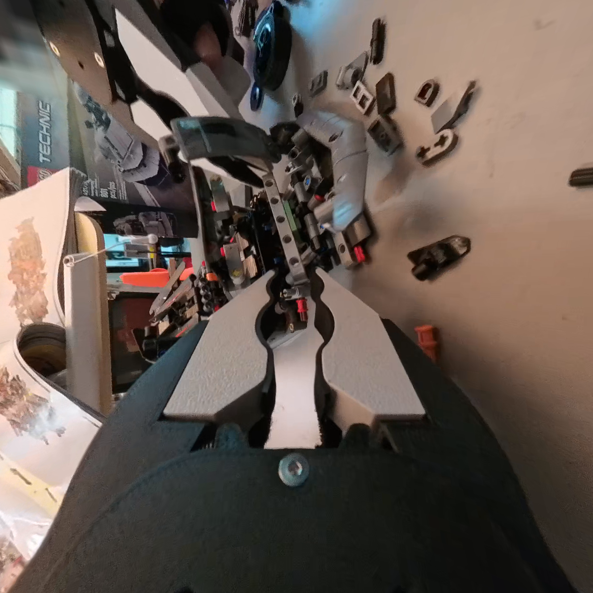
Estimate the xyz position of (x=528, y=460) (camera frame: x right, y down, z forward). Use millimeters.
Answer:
(78, 55, 84)

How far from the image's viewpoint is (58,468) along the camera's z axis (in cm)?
22.3

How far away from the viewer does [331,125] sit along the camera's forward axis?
119 millimetres

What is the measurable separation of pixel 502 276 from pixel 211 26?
0.658 ft

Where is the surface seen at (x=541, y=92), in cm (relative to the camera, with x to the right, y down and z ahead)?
(7.4, -6.1, 7.5)

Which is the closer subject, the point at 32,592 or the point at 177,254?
the point at 32,592

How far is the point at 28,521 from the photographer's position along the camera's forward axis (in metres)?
0.249

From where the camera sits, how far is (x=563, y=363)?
75 mm

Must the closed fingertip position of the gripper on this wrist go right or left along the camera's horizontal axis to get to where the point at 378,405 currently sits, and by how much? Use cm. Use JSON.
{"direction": "right", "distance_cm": 2.1}

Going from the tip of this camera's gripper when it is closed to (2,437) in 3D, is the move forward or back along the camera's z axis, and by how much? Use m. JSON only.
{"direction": "forward", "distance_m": 0.078}

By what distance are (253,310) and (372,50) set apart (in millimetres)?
137

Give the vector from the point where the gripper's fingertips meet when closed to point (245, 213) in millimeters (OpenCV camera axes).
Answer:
(-36, -42, 21)

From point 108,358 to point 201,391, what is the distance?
28.8 cm

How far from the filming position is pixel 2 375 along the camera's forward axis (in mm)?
217

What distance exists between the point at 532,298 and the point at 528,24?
0.084 meters

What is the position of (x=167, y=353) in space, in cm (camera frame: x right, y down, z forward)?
(-4.1, 1.8, 8.0)

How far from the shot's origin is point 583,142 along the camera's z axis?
6.8 centimetres

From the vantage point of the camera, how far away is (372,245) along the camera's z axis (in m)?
0.135

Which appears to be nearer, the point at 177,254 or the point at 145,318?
the point at 145,318

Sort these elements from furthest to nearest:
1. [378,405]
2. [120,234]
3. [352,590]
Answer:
[120,234], [378,405], [352,590]

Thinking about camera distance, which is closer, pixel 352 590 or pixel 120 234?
pixel 352 590

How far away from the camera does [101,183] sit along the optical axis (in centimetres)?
43.6

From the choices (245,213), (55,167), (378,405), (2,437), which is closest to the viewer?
(378,405)

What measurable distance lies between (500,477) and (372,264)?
100 mm

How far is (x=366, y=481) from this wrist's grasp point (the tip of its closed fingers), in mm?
117

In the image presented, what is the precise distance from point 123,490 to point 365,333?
0.074 m

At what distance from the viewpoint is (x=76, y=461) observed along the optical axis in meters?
0.216
